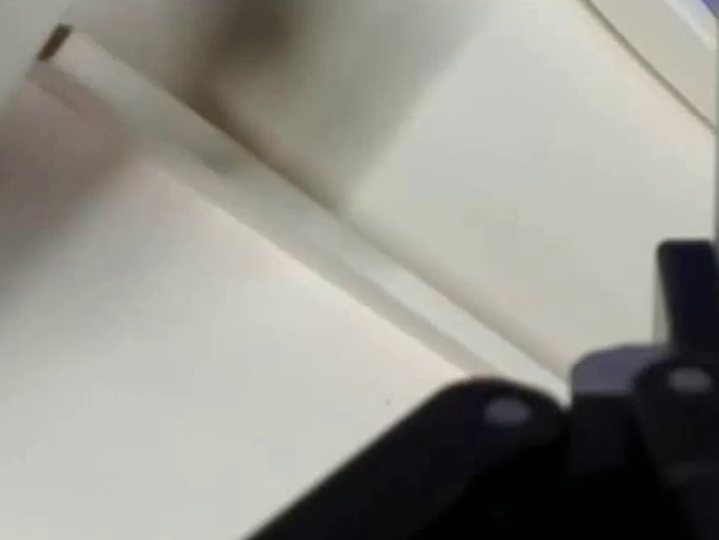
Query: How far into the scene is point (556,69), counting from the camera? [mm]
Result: Approx. 290 millimeters
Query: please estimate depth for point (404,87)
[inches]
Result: Approx. 10.6 inches
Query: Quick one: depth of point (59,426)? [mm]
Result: Approx. 237 millimeters
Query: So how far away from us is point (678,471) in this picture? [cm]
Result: Approx. 10.5 centimeters
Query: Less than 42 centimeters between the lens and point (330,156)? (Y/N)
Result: Y
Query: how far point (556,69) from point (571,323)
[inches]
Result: Approx. 2.4 inches
